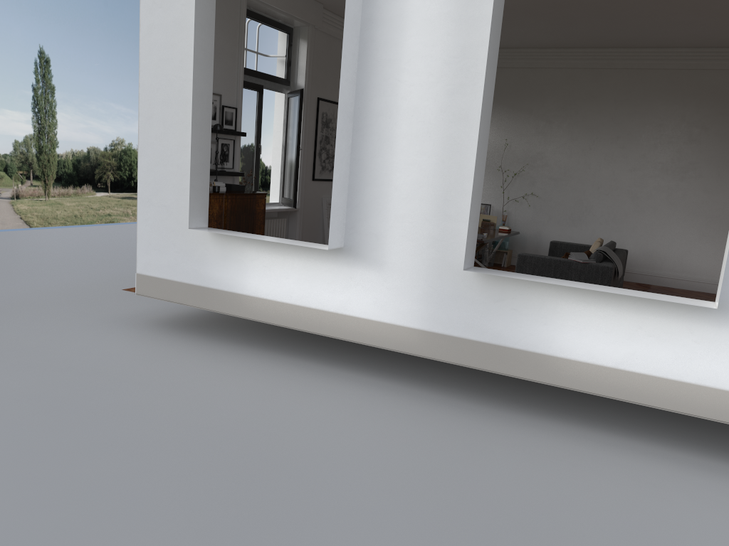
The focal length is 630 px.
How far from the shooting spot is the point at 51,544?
3274mm

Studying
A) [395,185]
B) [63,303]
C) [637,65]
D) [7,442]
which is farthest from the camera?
[637,65]

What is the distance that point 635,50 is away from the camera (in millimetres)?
10750

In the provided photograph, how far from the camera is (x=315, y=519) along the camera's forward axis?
146 inches

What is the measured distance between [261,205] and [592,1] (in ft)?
16.6

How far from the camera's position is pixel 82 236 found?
14.0m

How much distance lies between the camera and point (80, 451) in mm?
4281

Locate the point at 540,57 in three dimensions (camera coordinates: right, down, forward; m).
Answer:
(3.19, -4.15, 11.44)

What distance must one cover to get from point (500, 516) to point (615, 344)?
6.13ft

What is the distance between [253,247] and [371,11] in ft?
8.28

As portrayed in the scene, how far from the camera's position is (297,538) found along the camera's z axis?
3.51 meters

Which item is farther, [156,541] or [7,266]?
[7,266]

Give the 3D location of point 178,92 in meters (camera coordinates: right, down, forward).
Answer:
(-1.95, -2.04, 6.61)

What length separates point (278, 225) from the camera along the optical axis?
987cm

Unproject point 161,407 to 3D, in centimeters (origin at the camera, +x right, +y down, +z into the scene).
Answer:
(-165, 98, 512)

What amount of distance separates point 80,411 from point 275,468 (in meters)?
1.75

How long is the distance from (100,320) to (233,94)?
10.9ft

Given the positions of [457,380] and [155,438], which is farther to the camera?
[457,380]

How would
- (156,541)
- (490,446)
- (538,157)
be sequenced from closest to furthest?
(156,541)
(490,446)
(538,157)

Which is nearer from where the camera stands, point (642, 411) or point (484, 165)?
point (484, 165)

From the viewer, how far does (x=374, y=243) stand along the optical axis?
230 inches

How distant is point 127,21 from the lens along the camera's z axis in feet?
34.9

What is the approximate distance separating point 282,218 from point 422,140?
484 cm
